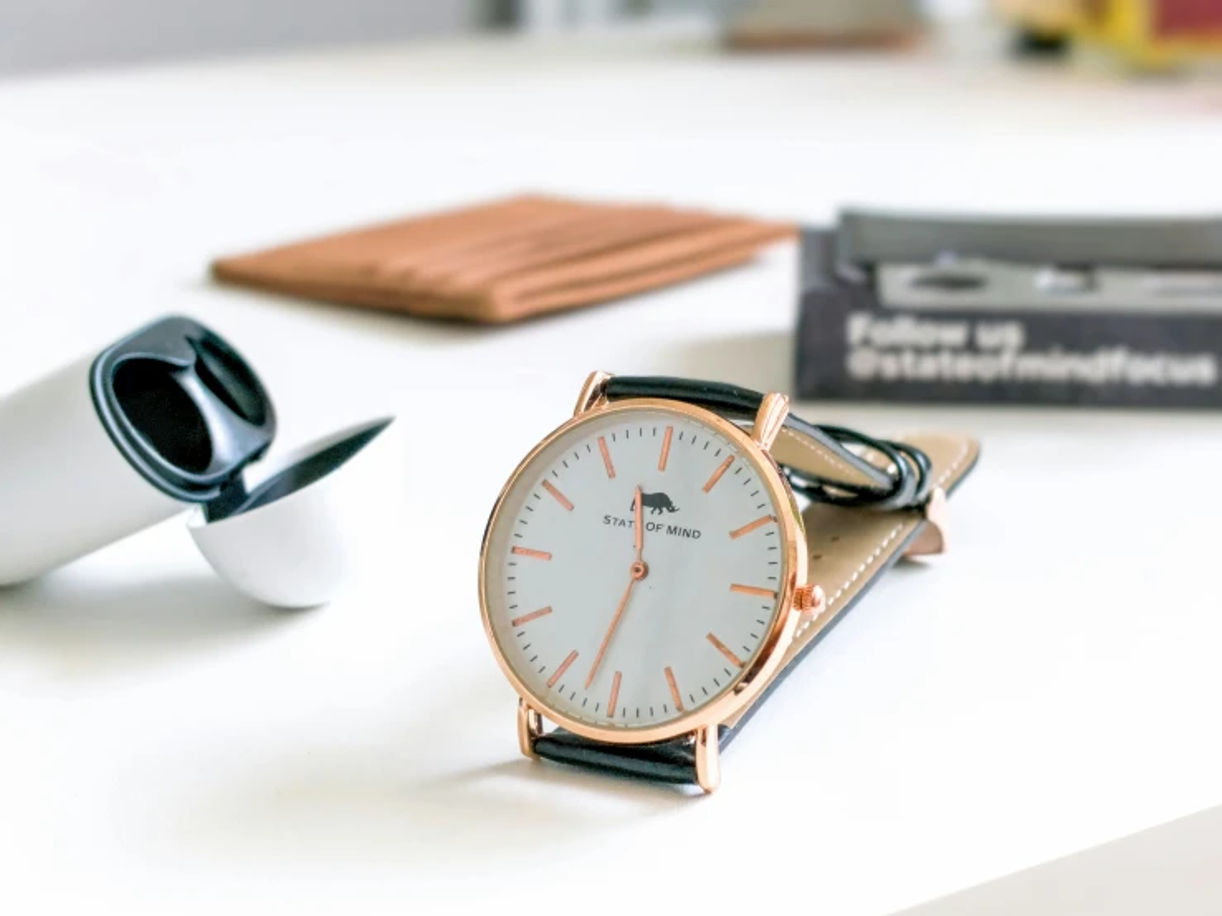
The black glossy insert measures 1 inch across.
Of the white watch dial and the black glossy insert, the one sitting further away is the black glossy insert.
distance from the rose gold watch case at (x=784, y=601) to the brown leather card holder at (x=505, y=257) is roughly 8 inches
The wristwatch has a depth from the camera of 11 inches.
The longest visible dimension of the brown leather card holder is 5 inches.
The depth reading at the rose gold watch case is 10 inches.
